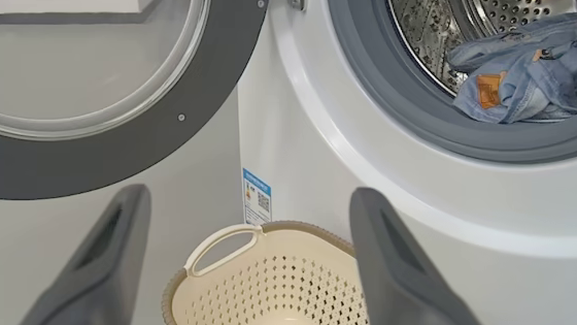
Tell me how far into the scene pixel (510, 75) sits, measured from the camera. A rough figure will do.
roughly 502mm

Given 600mm, is pixel (225, 151) nearer the camera than that? (yes/no)
no

Work out whether pixel (180, 301) or pixel (302, 263) is the more distant one.
pixel (302, 263)

